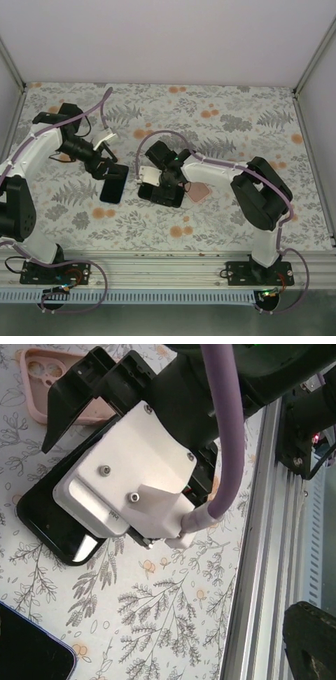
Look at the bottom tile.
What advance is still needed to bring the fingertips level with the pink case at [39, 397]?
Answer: It's 231 millimetres.
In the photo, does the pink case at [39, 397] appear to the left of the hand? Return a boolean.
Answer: true
